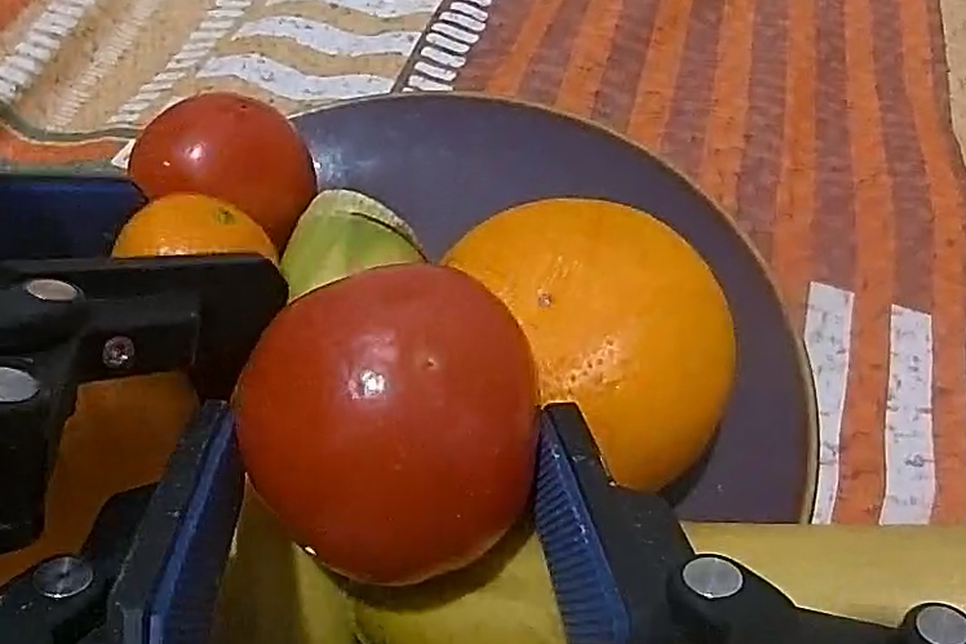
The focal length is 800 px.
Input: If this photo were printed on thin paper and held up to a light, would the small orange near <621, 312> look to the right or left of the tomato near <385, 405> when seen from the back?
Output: left
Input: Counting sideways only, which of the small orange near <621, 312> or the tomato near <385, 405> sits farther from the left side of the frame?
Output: the small orange
